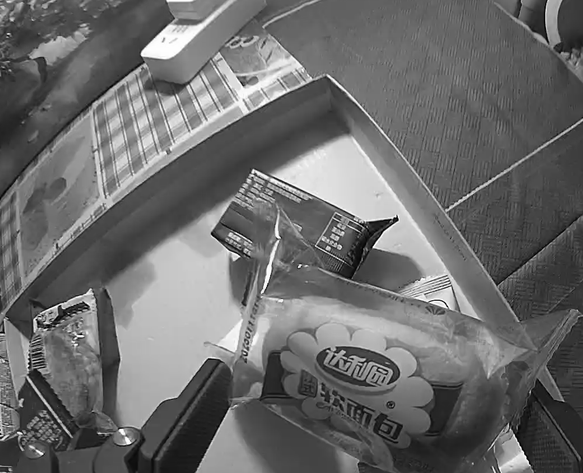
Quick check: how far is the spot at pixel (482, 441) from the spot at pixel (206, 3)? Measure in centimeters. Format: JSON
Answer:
{"estimate_cm": 32.0}
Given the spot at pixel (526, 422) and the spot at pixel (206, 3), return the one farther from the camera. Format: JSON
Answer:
{"estimate": "spot at pixel (206, 3)"}
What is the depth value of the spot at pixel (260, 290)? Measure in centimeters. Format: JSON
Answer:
{"estimate_cm": 10.9}
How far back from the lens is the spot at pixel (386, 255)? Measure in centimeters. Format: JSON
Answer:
{"estimate_cm": 17.8}
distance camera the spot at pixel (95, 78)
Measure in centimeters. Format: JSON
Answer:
{"estimate_cm": 28.9}
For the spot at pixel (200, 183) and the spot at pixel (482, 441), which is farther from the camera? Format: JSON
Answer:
{"estimate": "spot at pixel (200, 183)"}
